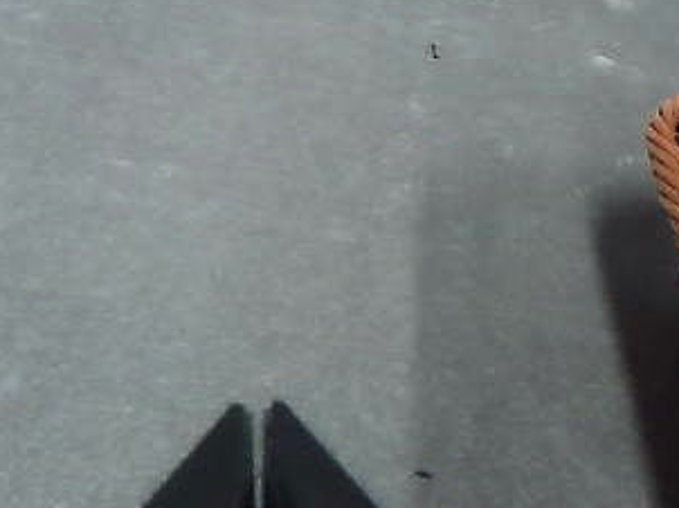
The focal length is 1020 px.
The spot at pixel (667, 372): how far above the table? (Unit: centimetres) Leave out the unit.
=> 0.0
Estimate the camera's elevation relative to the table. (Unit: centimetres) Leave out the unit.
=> 21.4
